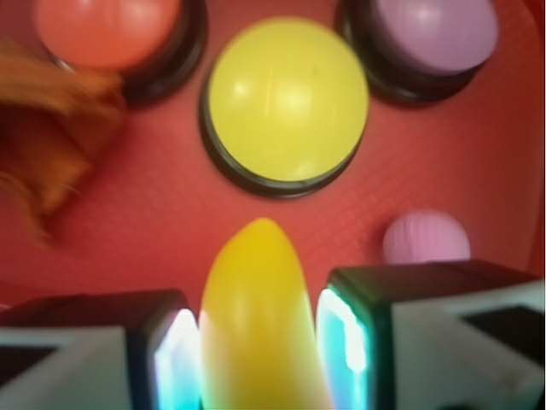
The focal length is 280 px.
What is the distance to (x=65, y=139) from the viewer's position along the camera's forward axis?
0.448 ft

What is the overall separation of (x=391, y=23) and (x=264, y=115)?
72mm

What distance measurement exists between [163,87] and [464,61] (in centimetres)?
14.9

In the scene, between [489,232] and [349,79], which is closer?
[349,79]

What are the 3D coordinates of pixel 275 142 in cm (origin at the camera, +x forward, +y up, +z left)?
(12.2, 2.9, -0.7)

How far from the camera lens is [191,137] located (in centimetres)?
15.3

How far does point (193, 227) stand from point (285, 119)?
0.079m

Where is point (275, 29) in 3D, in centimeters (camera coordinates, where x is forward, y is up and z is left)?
(11.6, 7.6, -0.7)

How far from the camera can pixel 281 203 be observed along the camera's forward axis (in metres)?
0.160

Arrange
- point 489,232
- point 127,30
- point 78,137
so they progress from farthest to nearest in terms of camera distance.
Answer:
point 489,232 → point 78,137 → point 127,30

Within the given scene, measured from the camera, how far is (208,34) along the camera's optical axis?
5.80 inches

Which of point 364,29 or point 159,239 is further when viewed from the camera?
point 159,239

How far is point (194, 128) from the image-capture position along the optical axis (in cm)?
15.2

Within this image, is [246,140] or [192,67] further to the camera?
[192,67]

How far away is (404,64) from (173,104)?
0.390 feet

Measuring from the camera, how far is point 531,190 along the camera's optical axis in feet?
0.561

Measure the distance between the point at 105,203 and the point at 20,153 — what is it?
48mm

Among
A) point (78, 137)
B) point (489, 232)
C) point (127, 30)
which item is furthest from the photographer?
point (489, 232)

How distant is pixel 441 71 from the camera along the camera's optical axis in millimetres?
128

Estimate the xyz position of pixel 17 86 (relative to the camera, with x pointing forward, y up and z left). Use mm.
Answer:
(85, 41, 80)

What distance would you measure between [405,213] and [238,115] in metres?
0.114

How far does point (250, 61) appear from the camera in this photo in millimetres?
117

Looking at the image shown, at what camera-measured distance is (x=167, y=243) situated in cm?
15.8
